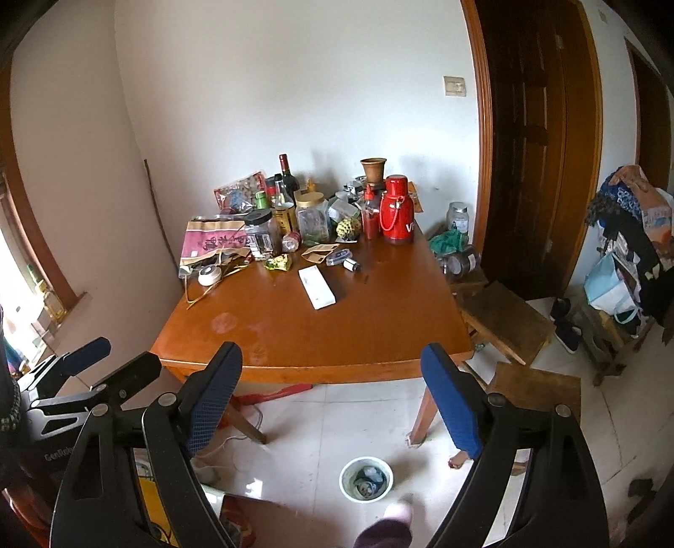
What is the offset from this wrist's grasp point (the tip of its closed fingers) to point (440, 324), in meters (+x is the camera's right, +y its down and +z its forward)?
(0.221, 0.057, 0.357)

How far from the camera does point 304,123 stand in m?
0.86

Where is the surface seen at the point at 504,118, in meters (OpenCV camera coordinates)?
(1.237, -1.142, 1.268)

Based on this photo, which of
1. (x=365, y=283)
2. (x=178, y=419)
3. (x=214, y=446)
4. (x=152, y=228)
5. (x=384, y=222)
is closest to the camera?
(x=178, y=419)

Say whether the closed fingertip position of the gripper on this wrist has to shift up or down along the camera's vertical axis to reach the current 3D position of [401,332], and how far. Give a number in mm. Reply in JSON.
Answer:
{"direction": "down", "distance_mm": 69}

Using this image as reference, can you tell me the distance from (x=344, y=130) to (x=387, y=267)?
1.875 ft

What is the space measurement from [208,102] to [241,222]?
551mm

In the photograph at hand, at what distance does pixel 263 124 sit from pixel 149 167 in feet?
2.04

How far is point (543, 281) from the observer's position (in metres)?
1.42

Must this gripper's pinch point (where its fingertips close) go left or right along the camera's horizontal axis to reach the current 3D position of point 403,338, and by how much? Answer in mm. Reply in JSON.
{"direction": "right", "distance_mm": 139}

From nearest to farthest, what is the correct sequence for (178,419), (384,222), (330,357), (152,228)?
(178,419)
(330,357)
(384,222)
(152,228)

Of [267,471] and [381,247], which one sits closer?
[381,247]

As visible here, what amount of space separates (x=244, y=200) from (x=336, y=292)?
0.65 m

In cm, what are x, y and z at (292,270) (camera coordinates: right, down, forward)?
(-11.0, -2.4, 73.3)

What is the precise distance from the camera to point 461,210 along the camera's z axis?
0.95m

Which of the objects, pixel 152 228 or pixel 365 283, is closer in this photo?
pixel 365 283

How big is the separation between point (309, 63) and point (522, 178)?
1.57 m

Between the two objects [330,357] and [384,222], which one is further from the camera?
[384,222]

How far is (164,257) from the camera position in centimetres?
112.8

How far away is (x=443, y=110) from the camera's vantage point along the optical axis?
30.33 inches

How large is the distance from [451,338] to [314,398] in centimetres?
87.9

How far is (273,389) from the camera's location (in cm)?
109.7

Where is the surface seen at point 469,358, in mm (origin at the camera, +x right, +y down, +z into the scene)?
(262, 150, 424)

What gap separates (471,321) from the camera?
2.712ft

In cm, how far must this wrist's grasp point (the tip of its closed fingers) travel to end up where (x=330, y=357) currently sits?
36.1

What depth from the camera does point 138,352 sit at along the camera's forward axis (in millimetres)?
890

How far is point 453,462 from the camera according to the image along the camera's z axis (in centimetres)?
74.3
